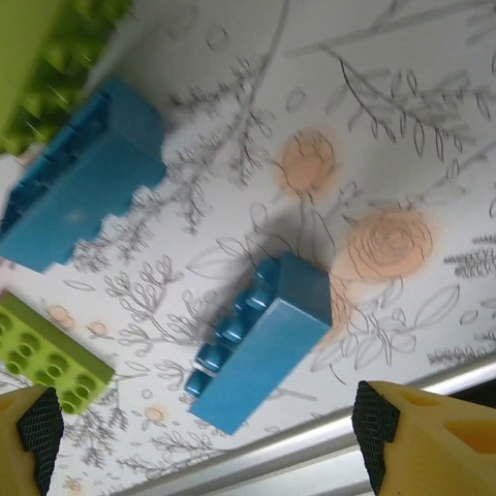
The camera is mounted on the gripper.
Question: Which direction, left or right, should a viewer glance to move from the light blue brick at column 267, row 341 over to the larger blue brick at column 81, row 191 in this picture?
Answer: left

Question: If I stand where the camera is, which way do I move my hand to go from the larger blue brick at column 81, row 191 to the light blue brick at column 267, row 341, left or right?
Answer: right

